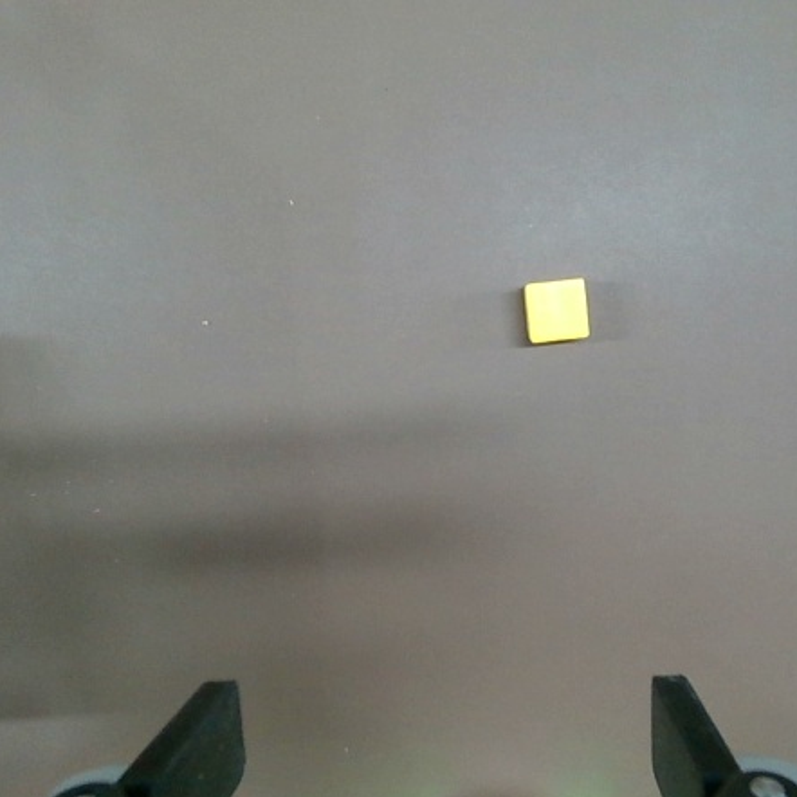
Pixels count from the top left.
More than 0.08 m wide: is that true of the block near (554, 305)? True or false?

False.

